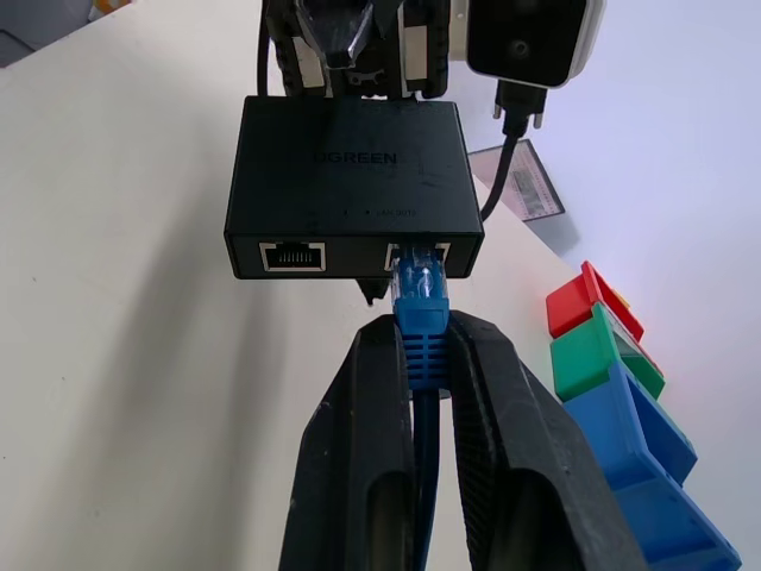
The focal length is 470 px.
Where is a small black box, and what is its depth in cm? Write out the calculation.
Position in the image: (341, 181)
Edge pixels: (232, 187), (473, 187)
Apparent size = 473 − 232 = 241 px
Real size ≈ 6.2 cm
Depth = focal length × real size / apparent size = 470 × 6.2 / 241 = 12.1 cm
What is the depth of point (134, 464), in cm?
16.9
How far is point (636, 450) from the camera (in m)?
0.35
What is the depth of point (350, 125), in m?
0.13
